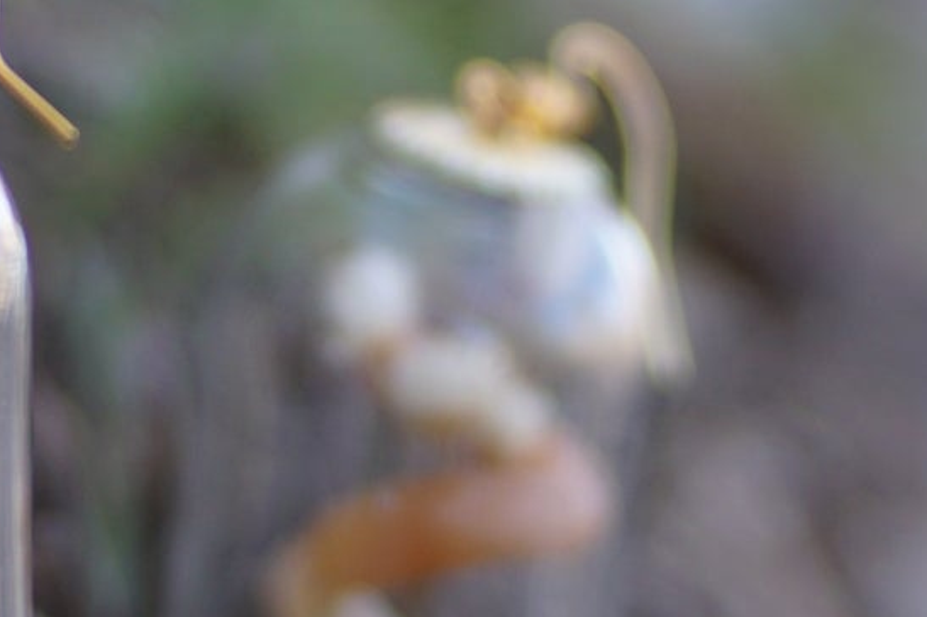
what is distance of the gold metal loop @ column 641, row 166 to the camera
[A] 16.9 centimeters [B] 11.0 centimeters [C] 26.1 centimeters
A
